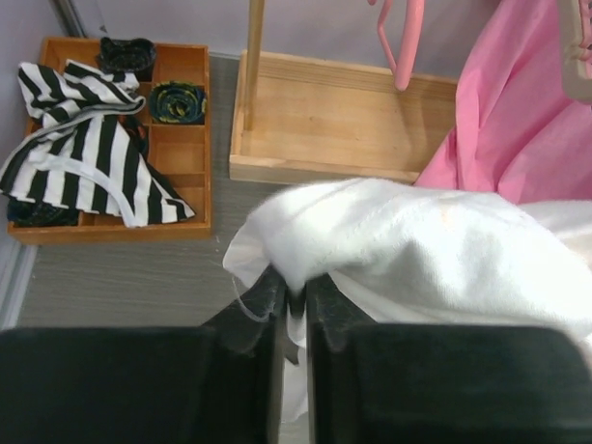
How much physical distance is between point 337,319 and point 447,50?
78.8 cm

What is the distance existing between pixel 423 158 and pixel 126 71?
524 millimetres

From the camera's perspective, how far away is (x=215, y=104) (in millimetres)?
678

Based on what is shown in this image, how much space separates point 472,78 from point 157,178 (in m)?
0.521

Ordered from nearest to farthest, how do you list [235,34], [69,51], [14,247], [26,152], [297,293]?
[297,293] → [26,152] → [14,247] → [69,51] → [235,34]

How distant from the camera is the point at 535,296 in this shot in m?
0.138

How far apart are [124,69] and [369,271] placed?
1.979 ft

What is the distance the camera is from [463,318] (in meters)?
0.139

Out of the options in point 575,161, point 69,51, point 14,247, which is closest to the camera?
point 14,247

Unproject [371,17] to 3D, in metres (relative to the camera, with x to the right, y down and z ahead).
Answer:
(0.134, -0.364, 0.670)

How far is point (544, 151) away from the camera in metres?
0.571

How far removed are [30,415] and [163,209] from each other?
51.7 centimetres

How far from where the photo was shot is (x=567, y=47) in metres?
0.306

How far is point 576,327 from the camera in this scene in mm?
136

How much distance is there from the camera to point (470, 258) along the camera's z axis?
14.0 cm

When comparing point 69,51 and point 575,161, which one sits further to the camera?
point 69,51

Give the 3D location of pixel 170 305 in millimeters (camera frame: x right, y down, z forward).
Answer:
(-177, 118, 535)

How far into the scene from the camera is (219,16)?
672 mm

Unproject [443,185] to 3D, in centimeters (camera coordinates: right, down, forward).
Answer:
(24.2, -5.9, 61.7)

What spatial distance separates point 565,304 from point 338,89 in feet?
2.151

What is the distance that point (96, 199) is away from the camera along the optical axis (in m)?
0.521

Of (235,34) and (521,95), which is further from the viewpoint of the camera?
(235,34)

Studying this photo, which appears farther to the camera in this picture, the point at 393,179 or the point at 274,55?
the point at 274,55
